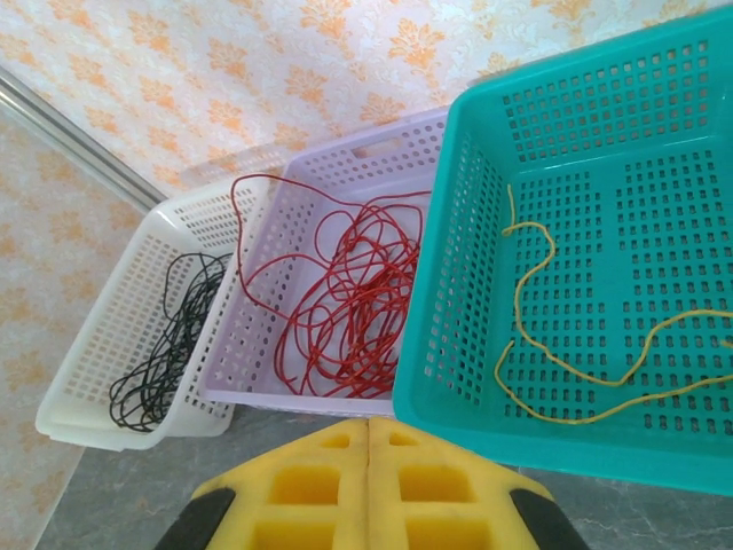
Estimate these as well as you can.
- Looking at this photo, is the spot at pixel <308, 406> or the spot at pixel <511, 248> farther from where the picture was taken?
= spot at pixel <511, 248>
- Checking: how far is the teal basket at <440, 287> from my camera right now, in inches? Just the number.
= 14.0
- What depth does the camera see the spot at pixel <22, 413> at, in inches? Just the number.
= 25.2
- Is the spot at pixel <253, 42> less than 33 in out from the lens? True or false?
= true
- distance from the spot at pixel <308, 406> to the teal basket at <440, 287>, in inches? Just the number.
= 5.7
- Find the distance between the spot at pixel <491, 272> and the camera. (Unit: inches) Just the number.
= 16.7
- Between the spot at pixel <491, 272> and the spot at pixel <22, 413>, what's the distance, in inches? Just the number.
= 27.0
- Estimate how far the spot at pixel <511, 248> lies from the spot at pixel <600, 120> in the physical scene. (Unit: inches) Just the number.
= 5.8
